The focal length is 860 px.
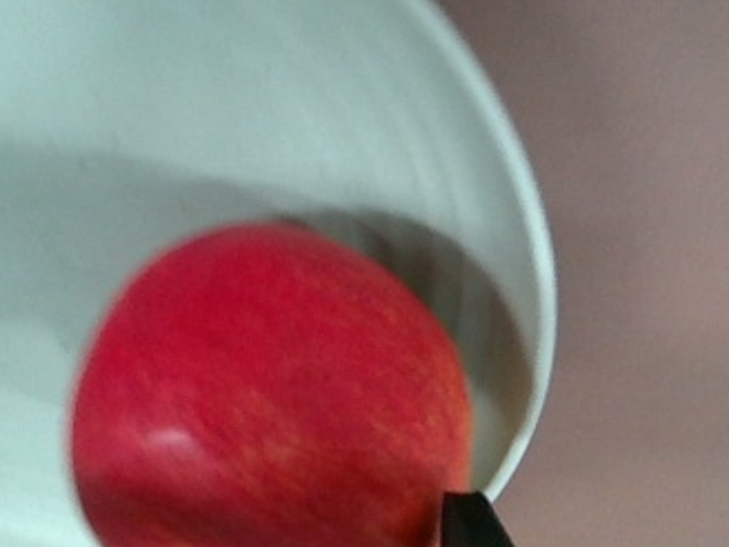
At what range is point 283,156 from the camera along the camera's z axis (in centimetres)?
16.9

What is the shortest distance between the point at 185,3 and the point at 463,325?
0.08 meters

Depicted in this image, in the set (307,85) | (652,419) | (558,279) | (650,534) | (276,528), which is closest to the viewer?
(276,528)

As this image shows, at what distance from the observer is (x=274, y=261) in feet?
0.48

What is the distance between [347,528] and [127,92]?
0.09 meters

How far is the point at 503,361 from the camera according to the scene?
6.94 inches

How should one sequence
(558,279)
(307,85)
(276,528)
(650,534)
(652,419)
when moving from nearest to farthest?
(276,528), (307,85), (558,279), (652,419), (650,534)

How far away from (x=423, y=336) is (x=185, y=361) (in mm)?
41

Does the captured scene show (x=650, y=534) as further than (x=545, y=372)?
Yes

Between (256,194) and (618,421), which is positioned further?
(618,421)

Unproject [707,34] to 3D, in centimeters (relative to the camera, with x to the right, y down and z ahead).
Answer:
(6.0, -4.2, 15.7)

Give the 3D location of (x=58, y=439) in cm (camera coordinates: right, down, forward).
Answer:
(-8.0, 4.4, 22.0)

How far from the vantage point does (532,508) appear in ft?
0.77

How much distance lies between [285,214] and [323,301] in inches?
1.54

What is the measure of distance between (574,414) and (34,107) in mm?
141

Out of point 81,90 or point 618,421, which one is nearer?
point 81,90

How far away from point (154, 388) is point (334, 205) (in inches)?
2.22

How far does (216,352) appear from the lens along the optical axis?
0.450ft

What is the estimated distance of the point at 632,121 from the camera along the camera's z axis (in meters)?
0.17

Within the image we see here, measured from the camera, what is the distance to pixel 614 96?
0.16m

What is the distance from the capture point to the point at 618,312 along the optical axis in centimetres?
19.4

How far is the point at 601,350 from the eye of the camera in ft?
0.66

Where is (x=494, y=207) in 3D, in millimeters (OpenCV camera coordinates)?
(23, -12, 161)
